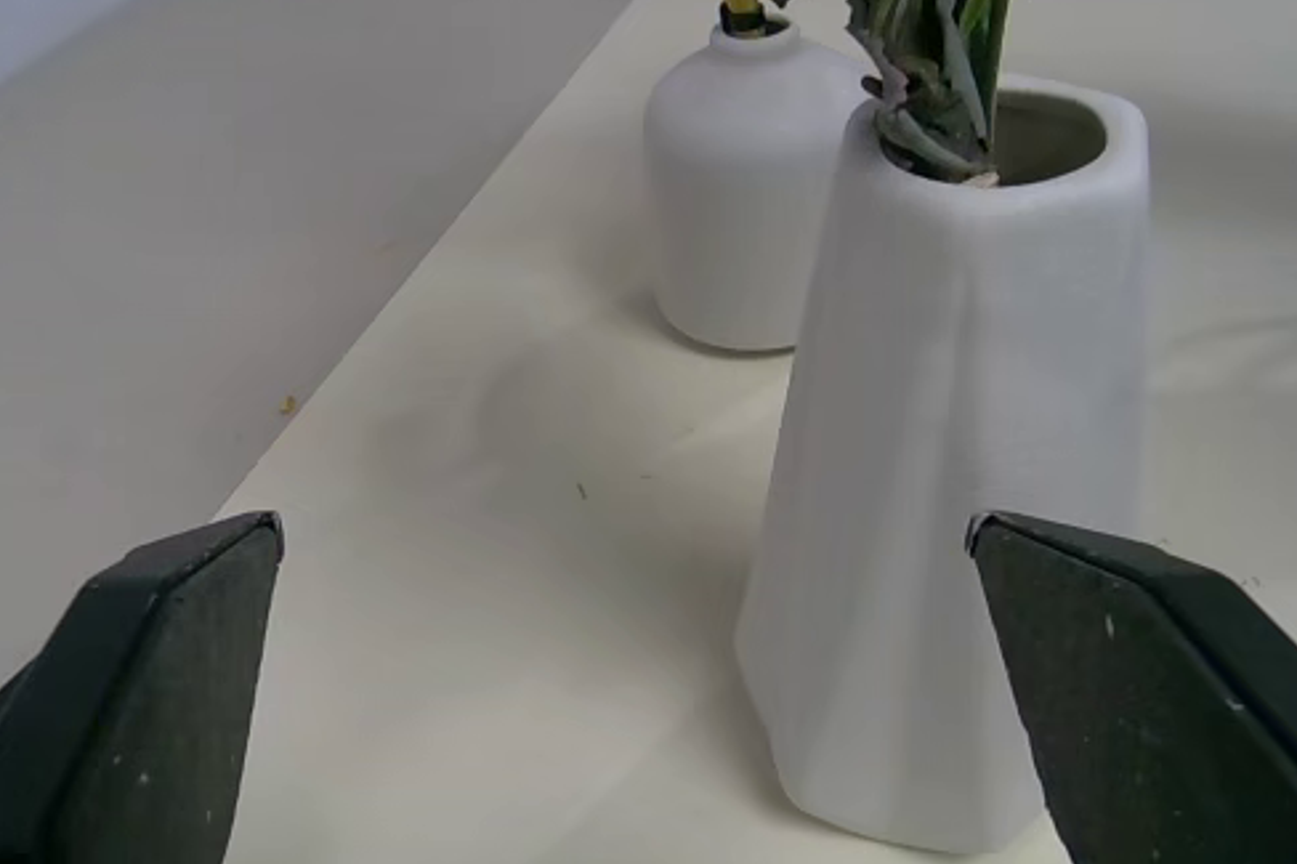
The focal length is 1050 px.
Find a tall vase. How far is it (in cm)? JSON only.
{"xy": [968, 357], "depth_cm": 14.3}
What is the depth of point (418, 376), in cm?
35.5
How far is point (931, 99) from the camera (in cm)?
11.6
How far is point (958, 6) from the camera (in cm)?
12.2
